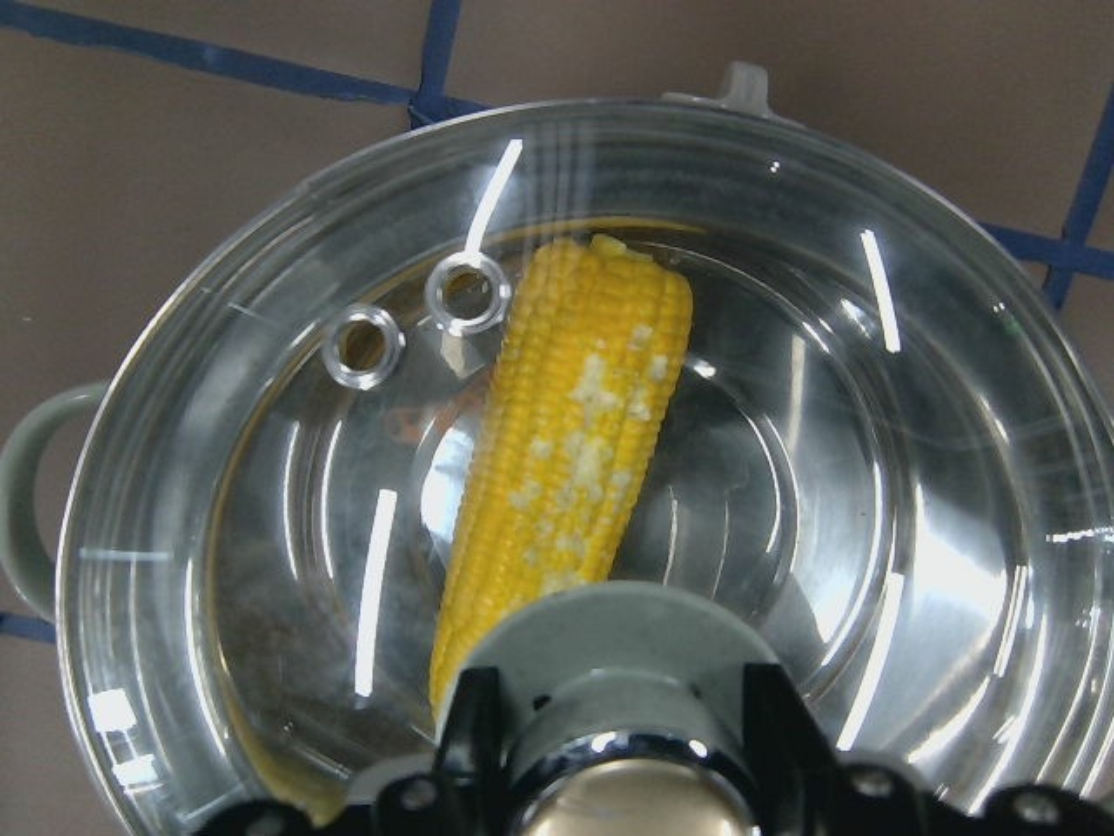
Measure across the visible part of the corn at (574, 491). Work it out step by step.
Physical span ≈ 4.9 cm
Edge pixels: (471, 461), (632, 508)
Span in the image = √((632 - 471)² + (508 - 461)²) = 168 px
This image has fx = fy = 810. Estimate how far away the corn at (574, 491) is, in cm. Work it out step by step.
Distance from the camera = focal length · physical span / span in the image = 810 · 4.9 / 168 = 23.6 cm
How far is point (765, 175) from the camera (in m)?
0.191
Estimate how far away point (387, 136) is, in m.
0.290
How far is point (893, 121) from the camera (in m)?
0.287
